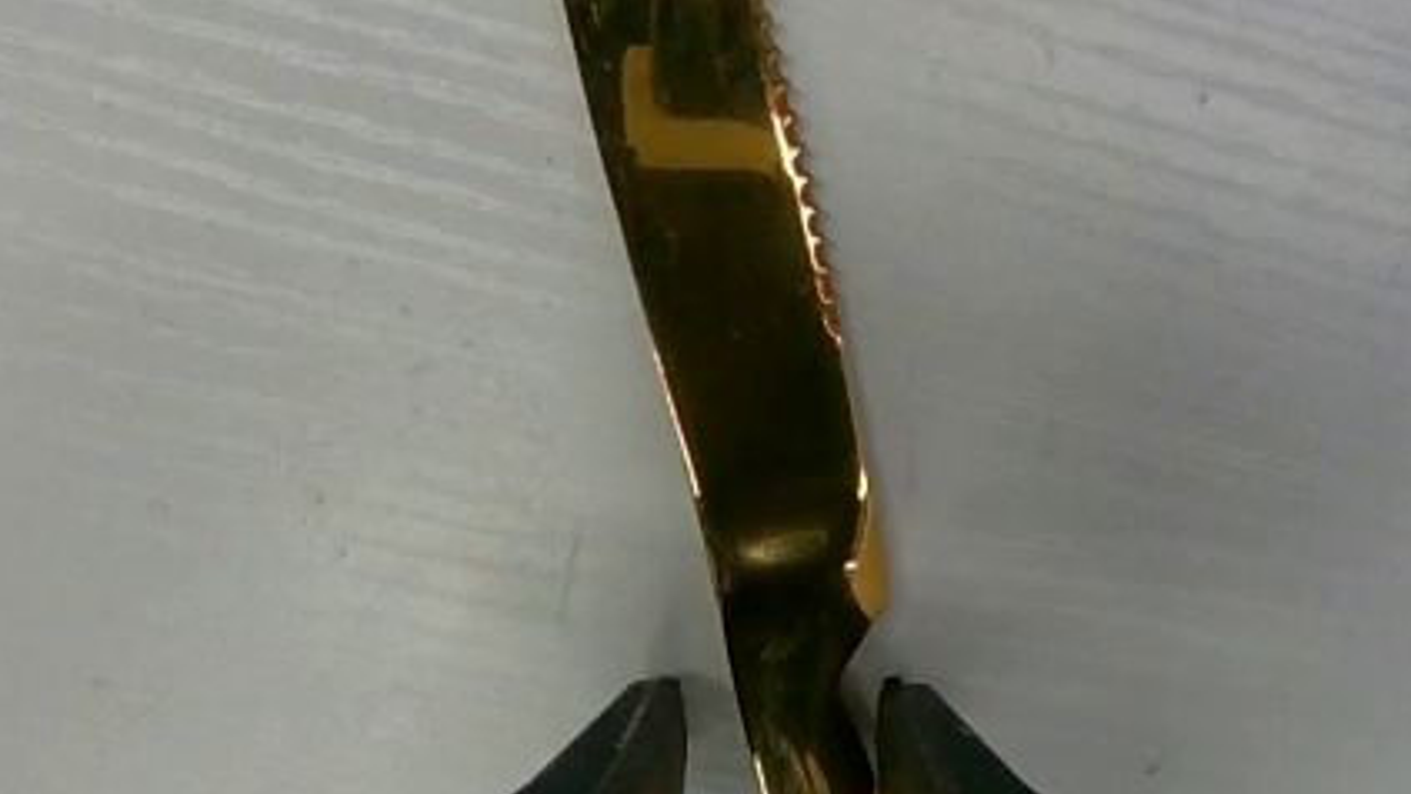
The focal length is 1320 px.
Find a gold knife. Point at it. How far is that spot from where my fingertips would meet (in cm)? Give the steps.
Where the fingertips would meet: at (775, 709), depth ≈ 14.9 cm
Gold knife: at (672, 38), depth ≈ 12.1 cm
Ahead = object depth - fingertip depth = 12.1 - 14.9 = -2.8 cm
Right of the fingertips ≈ -1.0 cm
Down from the fingertips ≈ -6.6 cm
Distance = sqrt(ahead^2 + right^2 + down^2) = sqrt((-2.8)^2 + (-1.0)^2 + (-6.6)^2) = 7.2 cm
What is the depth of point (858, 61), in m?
0.124
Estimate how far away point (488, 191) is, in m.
0.129
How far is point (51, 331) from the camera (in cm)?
13.3
